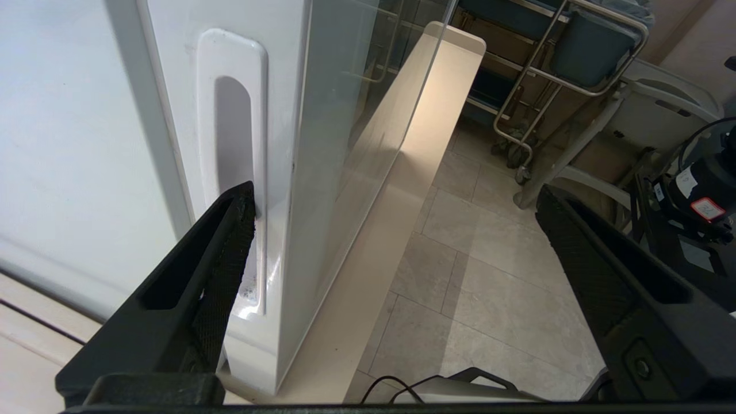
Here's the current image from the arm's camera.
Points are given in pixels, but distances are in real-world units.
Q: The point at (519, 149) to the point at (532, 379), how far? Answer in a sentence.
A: The estimated distance from the point at (532, 379) to the point at (519, 149) is 117.5 cm.
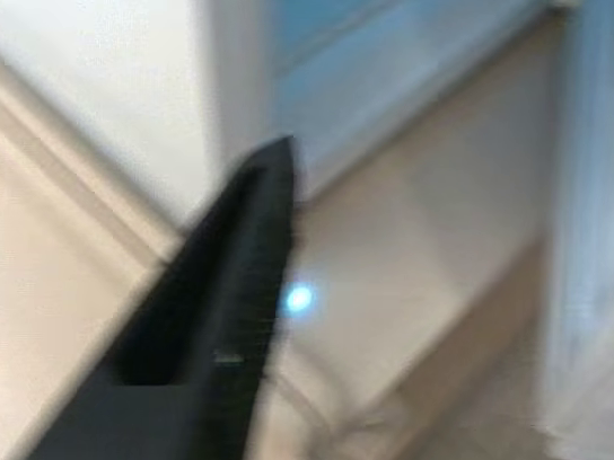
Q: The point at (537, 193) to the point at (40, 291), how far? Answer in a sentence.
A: The estimated distance from the point at (40, 291) to the point at (537, 193) is 30.8 cm.
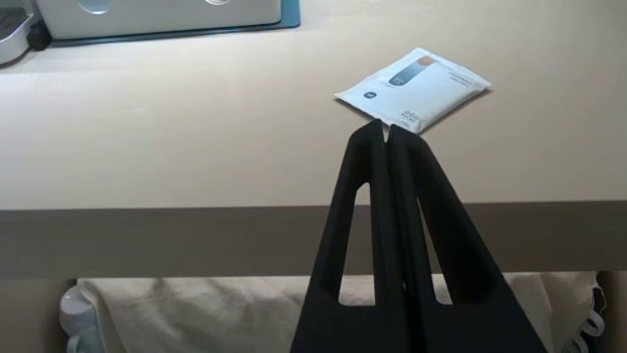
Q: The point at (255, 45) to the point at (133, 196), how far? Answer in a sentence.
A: The estimated distance from the point at (133, 196) to the point at (255, 45) is 26.1 cm.
